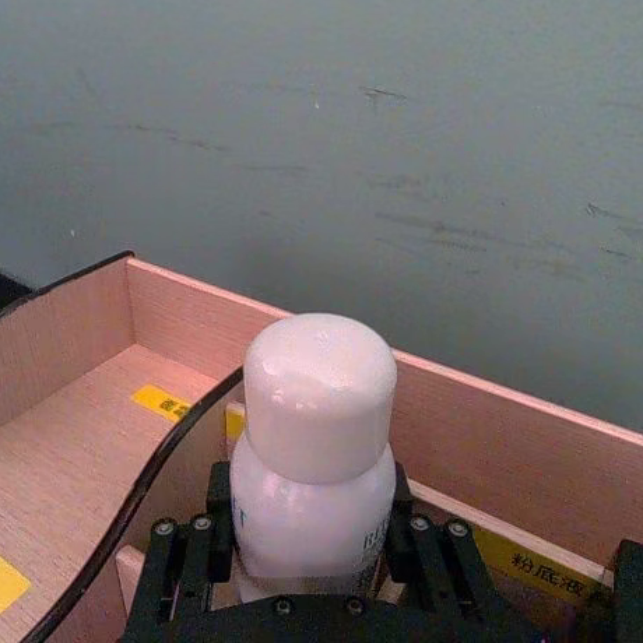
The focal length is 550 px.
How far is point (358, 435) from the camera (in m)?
0.114
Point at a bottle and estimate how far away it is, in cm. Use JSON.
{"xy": [311, 468], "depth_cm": 11.7}
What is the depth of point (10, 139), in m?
0.469
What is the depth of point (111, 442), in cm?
25.1
